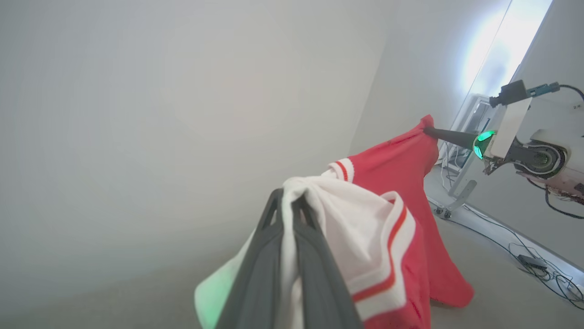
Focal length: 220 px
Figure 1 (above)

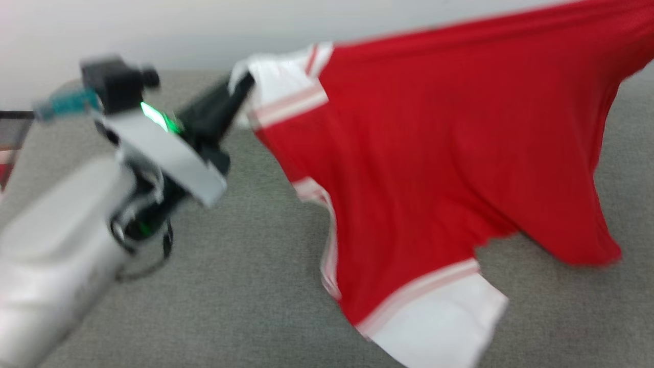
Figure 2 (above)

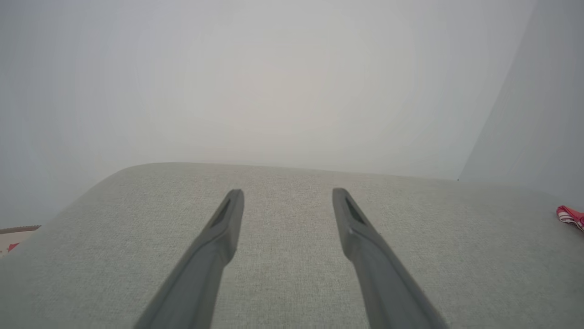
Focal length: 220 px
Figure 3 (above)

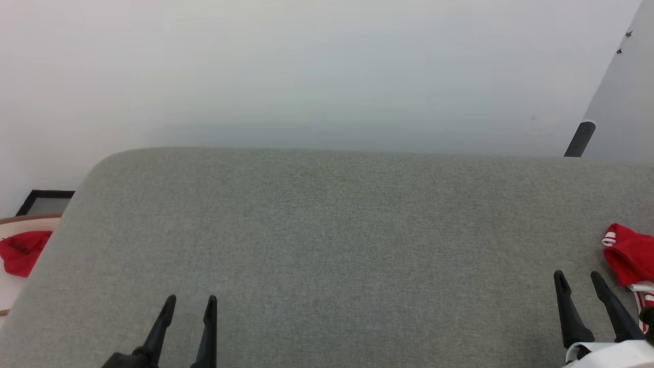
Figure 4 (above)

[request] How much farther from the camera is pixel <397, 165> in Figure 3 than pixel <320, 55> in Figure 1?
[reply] 25.7 cm
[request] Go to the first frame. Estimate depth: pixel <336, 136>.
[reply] 63.1 cm
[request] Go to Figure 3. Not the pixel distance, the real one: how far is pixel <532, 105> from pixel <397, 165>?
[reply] 43.8 cm
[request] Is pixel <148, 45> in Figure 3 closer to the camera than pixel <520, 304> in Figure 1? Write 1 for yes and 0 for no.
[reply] 0
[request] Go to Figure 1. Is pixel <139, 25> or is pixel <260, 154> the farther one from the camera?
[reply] pixel <260, 154>
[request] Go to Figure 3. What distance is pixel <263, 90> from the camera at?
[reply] 62.2 cm
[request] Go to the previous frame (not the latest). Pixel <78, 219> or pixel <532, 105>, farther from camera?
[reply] pixel <532, 105>
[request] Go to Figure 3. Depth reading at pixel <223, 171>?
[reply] 47.0 cm
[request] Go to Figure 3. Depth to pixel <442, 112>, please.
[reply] 67.6 cm
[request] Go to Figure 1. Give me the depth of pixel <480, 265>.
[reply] 50.2 cm
